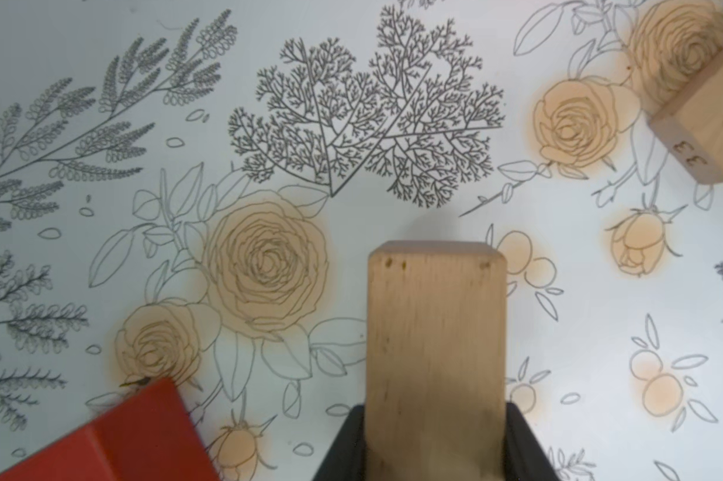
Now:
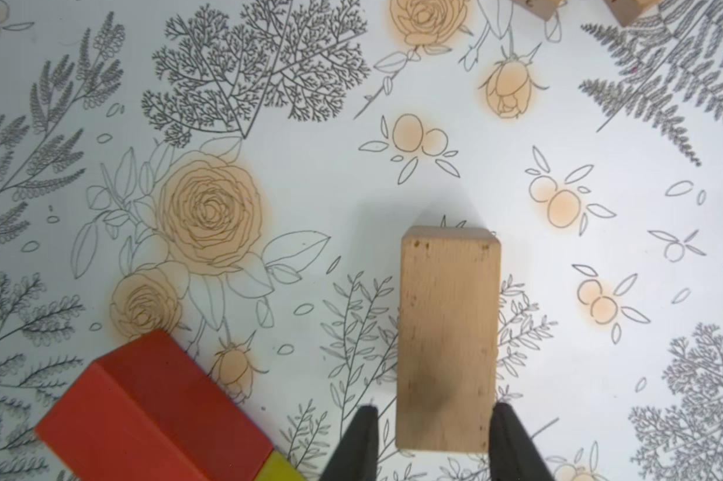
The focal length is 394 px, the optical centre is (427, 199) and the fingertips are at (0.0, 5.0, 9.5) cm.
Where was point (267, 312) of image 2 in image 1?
[296, 399]
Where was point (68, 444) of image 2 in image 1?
out of view
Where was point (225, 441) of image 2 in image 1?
out of view
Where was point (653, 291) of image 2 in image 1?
out of view
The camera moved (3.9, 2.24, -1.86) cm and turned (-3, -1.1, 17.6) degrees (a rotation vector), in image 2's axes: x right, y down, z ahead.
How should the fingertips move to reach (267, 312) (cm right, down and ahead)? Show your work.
Match in image 1: (296, 399)
Lens distortion: small
Without the rotation = (296, 399) rotated by (3, 1.1, -17.6) degrees = (369, 401)
Disparity in x = 369 - 267 = 102 px
Pixels from centre = 369 - 427 = -58 px
Depth = (focal length · move right - pixels from centre · move ahead) / disparity = (394 · 3.9 - (-58) · (-1.86)) / 102 = (1536.6 - 107.88) / 102 = 1428.72 / 102 = 14.0 cm
Right of the camera ≈ -5.7 cm
Down from the camera ≈ 3.8 cm
Offset = (right, down, depth) - fingertips = (-5.7, 3.8, 14.0) - (0.0, 5.0, 9.5) = (-5.7, -1.2, 4.5) cm
Is that point where the fingertips would close? no
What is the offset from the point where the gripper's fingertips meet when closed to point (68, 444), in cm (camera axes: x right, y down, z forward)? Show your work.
Match in image 1: out of view, so can't triangulate
Estimated depth ≈ 11.8 cm
Right of the camera ≈ -10.8 cm
Down from the camera ≈ 6.9 cm
Offset = (right, down, depth) - fingertips = (-10.8, 6.9, 11.8) - (0.0, 5.0, 9.5) = (-10.8, 1.9, 2.3) cm
Is that point where the fingertips would close? no
